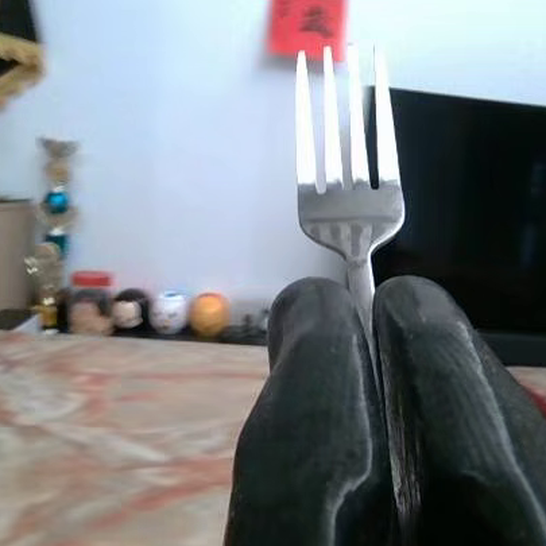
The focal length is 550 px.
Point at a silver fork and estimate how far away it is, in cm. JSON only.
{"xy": [349, 219], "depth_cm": 12.0}
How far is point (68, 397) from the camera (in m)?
0.603
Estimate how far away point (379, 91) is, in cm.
14.2
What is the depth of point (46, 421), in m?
0.538
